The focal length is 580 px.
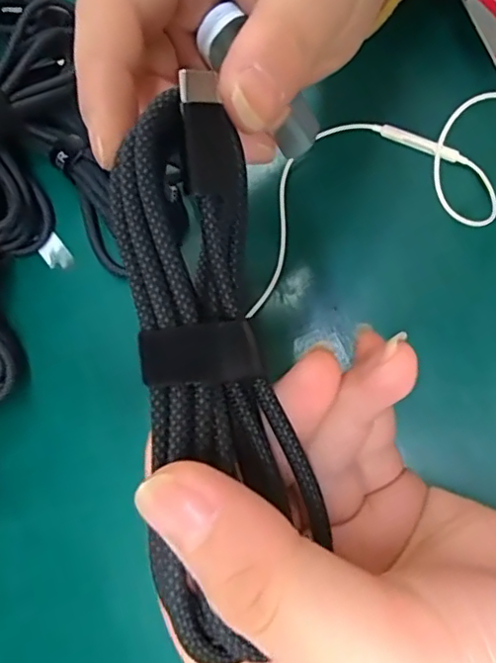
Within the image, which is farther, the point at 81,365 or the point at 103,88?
the point at 81,365

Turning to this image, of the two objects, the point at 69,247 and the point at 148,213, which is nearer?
the point at 148,213

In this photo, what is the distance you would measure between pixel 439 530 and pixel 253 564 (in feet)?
0.23

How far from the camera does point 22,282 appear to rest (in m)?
0.26

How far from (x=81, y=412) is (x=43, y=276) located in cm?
6.2

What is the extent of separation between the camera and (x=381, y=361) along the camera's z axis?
125 mm

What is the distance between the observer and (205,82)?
164 mm

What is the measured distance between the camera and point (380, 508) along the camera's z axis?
0.15m

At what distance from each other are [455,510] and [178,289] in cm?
9.7

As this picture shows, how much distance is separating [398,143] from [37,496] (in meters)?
0.20

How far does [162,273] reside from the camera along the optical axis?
121mm

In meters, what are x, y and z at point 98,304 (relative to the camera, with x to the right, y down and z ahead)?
(-0.061, -0.013, 0.246)

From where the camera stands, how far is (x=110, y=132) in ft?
0.41

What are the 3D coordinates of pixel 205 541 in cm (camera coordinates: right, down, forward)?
(-0.7, 3.4, 10.5)

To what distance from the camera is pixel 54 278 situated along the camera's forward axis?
25.4 centimetres

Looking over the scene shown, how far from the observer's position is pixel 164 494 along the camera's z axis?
0.11 meters

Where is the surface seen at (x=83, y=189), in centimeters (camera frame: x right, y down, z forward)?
(-6.9, -6.1, 24.5)

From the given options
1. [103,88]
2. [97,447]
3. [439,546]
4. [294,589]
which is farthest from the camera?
[97,447]

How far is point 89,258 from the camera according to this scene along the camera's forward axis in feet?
0.83

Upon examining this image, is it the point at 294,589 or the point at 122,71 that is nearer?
the point at 294,589

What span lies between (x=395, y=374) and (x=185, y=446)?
0.05 meters

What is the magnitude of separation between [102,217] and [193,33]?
108 millimetres

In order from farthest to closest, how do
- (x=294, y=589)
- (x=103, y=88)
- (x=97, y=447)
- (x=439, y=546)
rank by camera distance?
(x=97, y=447), (x=439, y=546), (x=103, y=88), (x=294, y=589)
